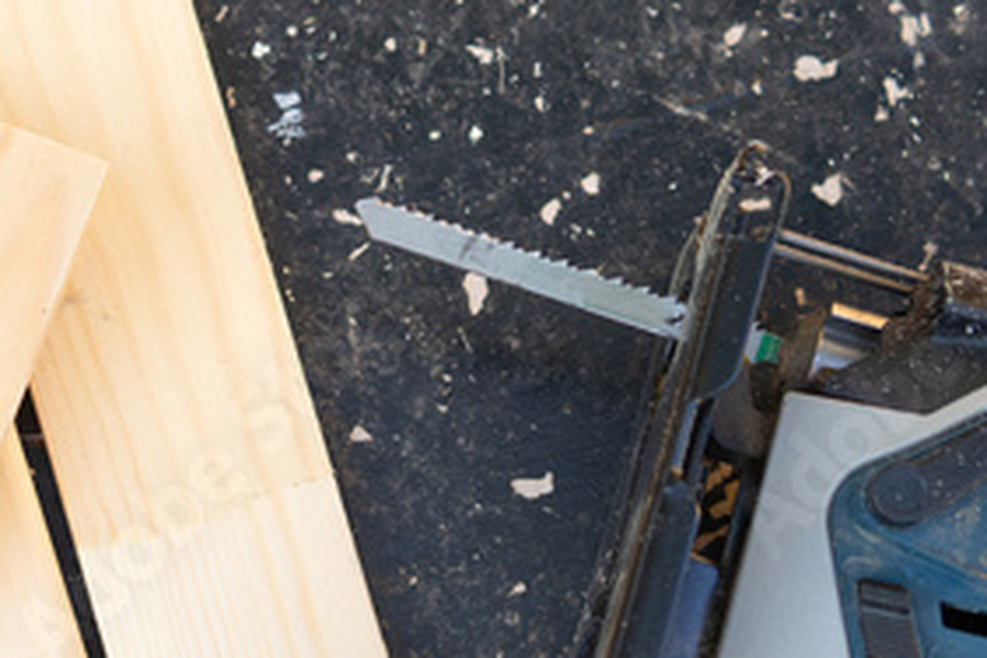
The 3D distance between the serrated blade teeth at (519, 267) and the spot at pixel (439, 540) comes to 6.1 centimeters.
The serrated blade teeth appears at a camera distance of 39.0 centimeters.
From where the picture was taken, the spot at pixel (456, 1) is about 42.0 centimeters away.
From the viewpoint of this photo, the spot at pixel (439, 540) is 41.4 centimeters away.
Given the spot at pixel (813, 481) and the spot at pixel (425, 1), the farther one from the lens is the spot at pixel (425, 1).
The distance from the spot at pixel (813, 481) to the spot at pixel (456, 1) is 13.5 centimeters.
